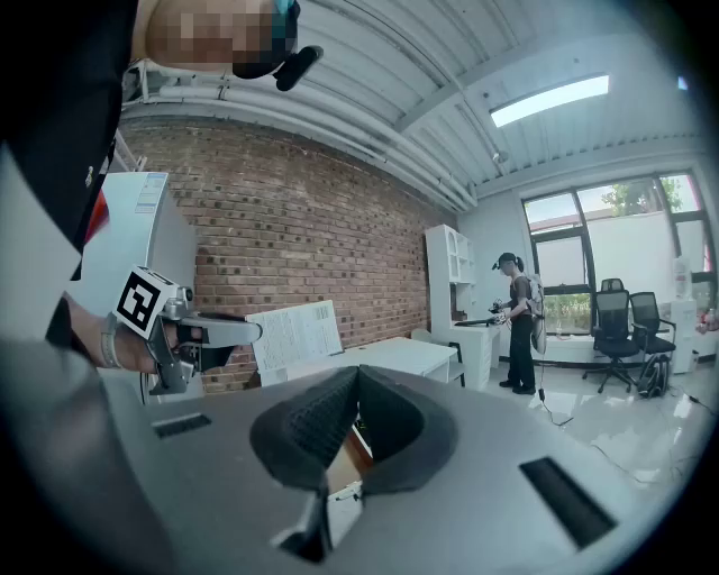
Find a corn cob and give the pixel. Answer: Not visible
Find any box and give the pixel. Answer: (296,334)
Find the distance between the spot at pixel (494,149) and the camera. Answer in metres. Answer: 1.45 m
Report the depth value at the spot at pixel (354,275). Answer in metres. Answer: 1.36 m
